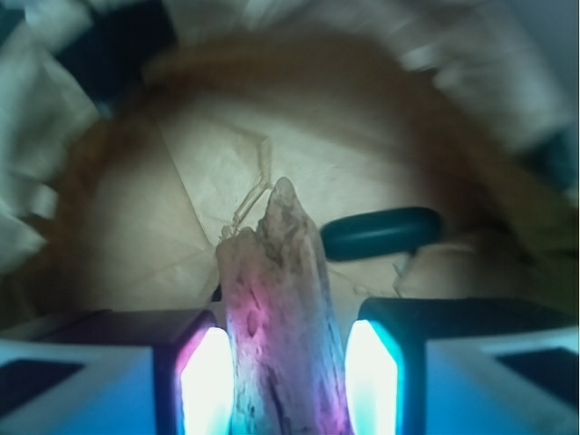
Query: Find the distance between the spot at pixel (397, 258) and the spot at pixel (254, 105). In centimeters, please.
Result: 14 cm.
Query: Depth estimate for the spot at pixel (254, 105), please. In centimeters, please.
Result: 19 cm.
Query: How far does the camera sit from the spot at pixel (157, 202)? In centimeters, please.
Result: 20 cm.
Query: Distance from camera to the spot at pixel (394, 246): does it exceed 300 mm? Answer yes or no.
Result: No.
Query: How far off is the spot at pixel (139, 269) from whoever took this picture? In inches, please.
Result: 8 in.
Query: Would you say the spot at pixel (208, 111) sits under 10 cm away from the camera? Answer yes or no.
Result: No.
